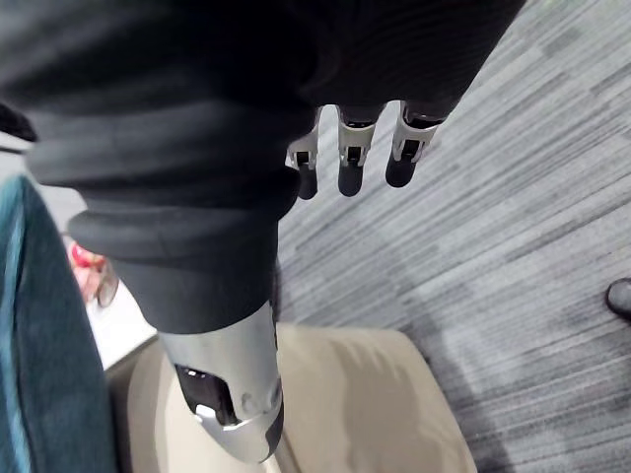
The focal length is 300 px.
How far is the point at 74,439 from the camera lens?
0.209m

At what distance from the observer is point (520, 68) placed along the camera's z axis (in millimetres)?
648

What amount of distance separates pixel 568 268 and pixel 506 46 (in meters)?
0.526

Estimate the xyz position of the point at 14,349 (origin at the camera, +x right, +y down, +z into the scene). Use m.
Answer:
(-0.187, 0.065, 0.186)

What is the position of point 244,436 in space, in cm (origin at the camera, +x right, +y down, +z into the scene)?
(-1.7, 5.0, 7.8)

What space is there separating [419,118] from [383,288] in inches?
24.40

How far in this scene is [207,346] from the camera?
0.062 meters

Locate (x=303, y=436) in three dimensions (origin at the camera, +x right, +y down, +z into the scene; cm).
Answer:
(-0.4, 16.7, 26.3)

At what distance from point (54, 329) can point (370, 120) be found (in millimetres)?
264

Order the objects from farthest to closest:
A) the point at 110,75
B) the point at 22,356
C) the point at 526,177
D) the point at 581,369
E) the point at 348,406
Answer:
1. the point at 526,177
2. the point at 581,369
3. the point at 348,406
4. the point at 22,356
5. the point at 110,75

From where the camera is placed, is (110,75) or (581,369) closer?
(110,75)

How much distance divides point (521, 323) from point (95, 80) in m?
0.663

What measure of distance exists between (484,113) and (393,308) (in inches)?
19.12

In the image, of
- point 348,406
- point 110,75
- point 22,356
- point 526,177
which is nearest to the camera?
point 110,75

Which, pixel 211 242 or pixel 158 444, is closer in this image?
pixel 211 242

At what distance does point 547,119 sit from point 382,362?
58.4 cm

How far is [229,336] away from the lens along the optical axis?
6.3 cm

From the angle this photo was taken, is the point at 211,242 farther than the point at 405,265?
No

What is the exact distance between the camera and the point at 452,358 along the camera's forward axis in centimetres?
58.3

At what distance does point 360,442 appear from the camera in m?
0.305

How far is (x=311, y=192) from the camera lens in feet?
0.529

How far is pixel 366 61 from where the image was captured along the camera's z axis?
0.054m

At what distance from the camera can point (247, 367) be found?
69 mm
